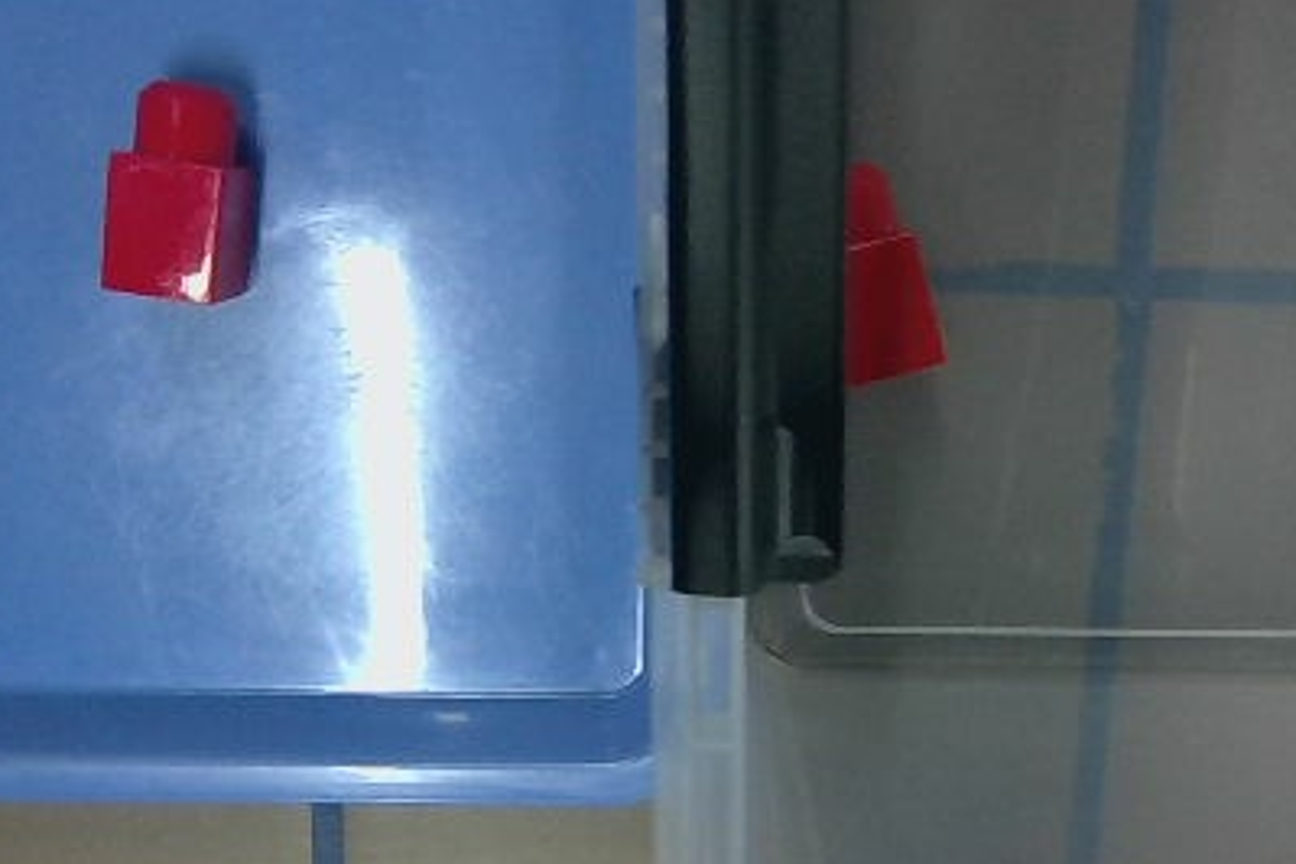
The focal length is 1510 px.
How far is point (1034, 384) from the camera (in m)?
0.444
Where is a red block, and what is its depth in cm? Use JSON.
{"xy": [177, 206], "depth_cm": 40.6}
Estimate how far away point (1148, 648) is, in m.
0.464
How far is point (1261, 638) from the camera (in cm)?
46.4
